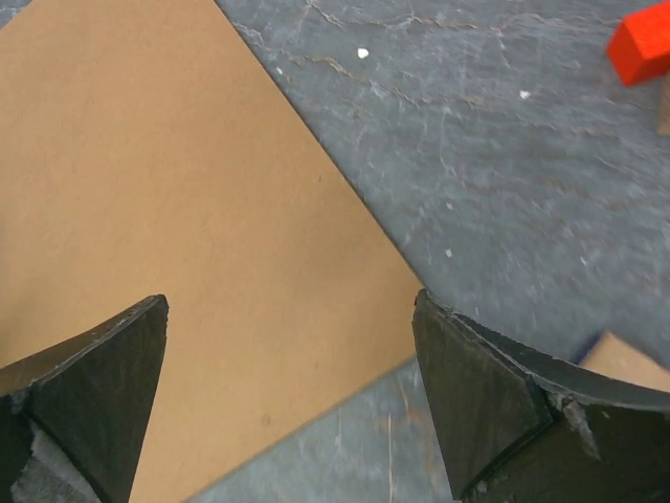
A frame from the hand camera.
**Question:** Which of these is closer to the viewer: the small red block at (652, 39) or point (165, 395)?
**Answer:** small red block at (652, 39)

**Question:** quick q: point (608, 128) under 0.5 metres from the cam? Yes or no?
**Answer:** yes

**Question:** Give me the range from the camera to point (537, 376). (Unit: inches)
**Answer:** 3.3

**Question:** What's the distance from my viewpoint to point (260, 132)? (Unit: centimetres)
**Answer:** 28.8

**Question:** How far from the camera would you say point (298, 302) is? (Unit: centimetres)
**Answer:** 25.9

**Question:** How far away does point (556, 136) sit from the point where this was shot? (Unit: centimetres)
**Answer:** 24.9

